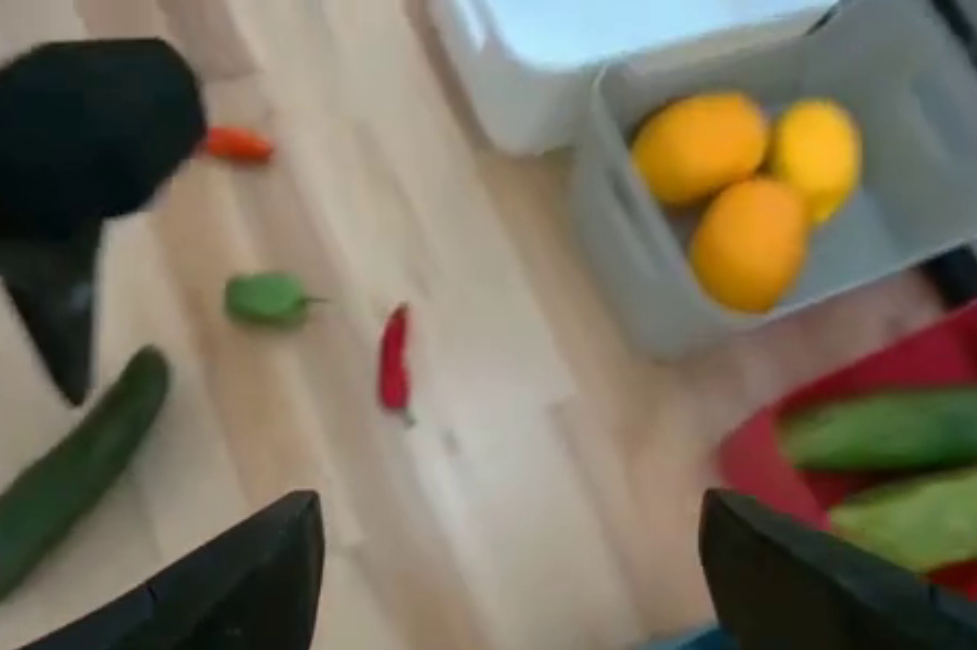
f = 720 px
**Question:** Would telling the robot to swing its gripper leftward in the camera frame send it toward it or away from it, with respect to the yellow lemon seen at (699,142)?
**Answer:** away from it

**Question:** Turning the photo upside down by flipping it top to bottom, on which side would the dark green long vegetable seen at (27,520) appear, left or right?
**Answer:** left

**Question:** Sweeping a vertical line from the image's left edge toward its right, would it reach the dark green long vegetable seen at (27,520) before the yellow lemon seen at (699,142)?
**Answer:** yes

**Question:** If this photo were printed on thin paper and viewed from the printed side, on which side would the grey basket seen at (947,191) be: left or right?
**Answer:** right

